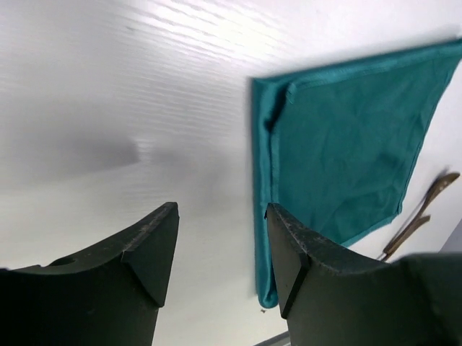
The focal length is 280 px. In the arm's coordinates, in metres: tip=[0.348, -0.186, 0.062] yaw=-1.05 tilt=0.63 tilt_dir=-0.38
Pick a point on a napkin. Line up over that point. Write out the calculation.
Napkin: at (339, 144)
Going straight down, the gripper lands at: (185, 168)
Offset right in the image ≈ 0.146 m
Offset up in the image ≈ -0.012 m (as if seen from straight overhead; perspective puts the point's pixel above the landing spot)
Image right, in the arm's axes = (cos(yaw), sin(yaw)) = (cos(-1.05), sin(-1.05)) = (0.498, -0.867)
Image up, in the arm's axes = (-sin(yaw), cos(yaw)) = (0.867, 0.498)
Move = offset right · image right + offset up · image up = 0.146 · (0.498, -0.867) + (-0.012) · (0.867, 0.498) = (0.062, -0.133) m
Target = tip + move = (0.348, -0.186) + (0.062, -0.133) = (0.410, -0.319) m
Length of the move = √(0.062² + (-0.133)²) = 0.147 m
Already lined up (within 0.02 m)? 0.147 ≥ 0.02, so no
